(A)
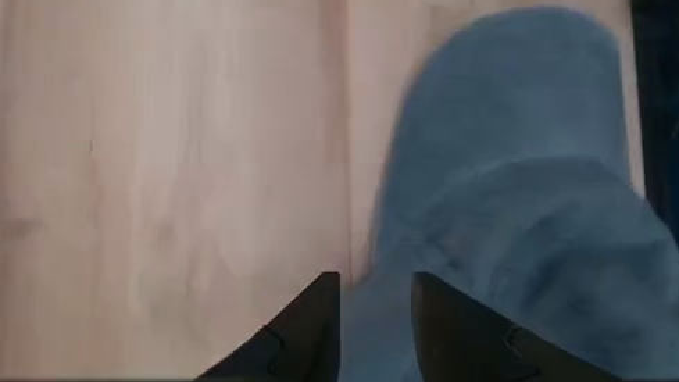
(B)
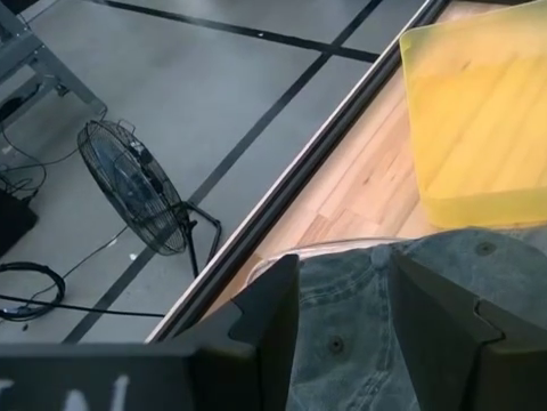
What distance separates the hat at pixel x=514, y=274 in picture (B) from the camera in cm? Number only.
17.7
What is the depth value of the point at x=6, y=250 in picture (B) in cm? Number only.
194.4
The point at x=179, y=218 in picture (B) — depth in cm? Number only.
135.6
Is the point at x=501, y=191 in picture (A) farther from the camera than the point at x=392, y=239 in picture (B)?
No.
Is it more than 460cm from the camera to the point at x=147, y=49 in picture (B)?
No.
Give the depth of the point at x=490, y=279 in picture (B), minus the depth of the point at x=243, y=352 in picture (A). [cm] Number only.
11.5
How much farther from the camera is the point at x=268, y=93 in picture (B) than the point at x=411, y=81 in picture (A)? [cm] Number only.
180.8
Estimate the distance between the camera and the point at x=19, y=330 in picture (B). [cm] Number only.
164.4
